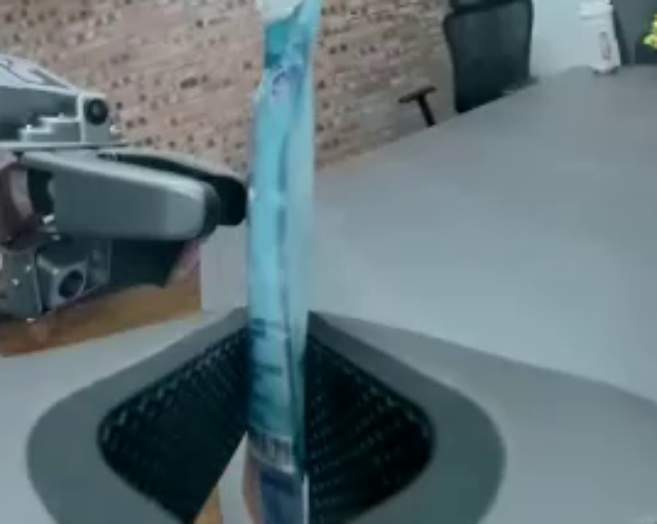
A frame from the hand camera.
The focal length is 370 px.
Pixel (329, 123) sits 208.8 cm from the camera.
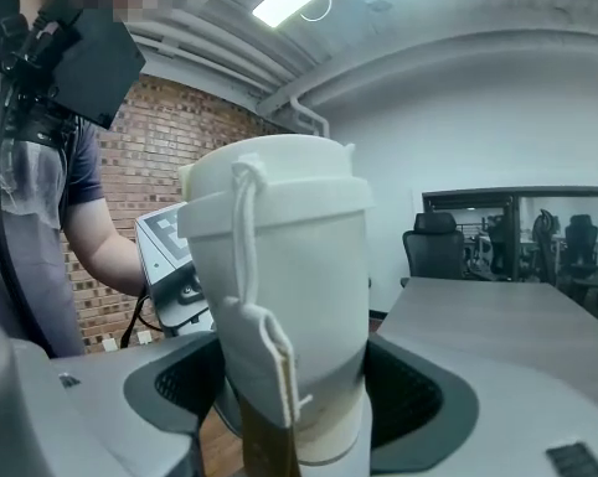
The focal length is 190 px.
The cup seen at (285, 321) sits 5.7 cm from the camera.
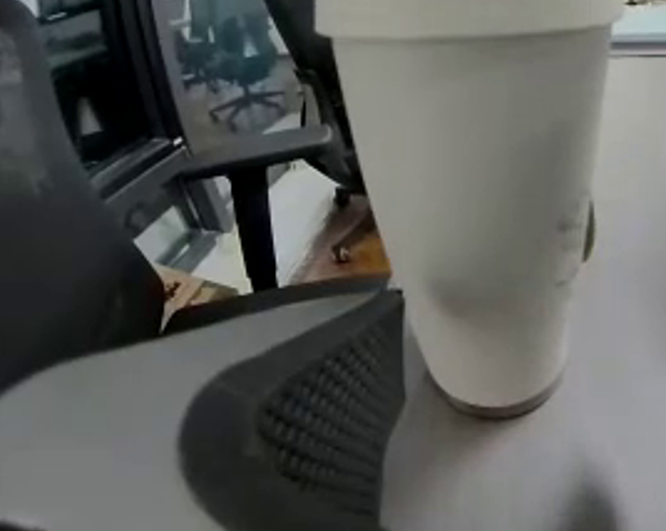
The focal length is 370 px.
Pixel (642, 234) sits 19.9 cm from the camera.
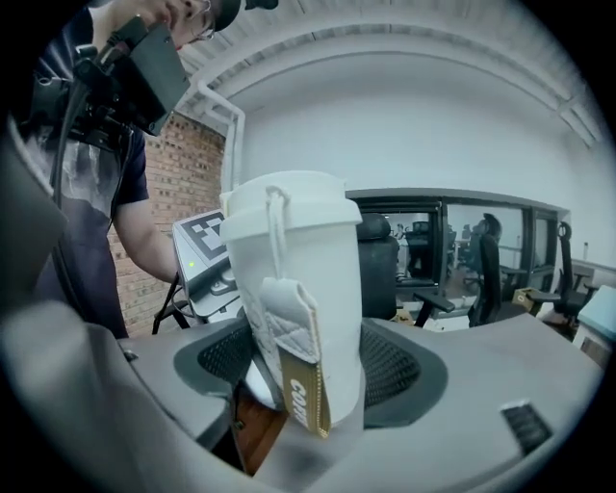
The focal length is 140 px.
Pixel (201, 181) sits 121.9 cm from the camera.
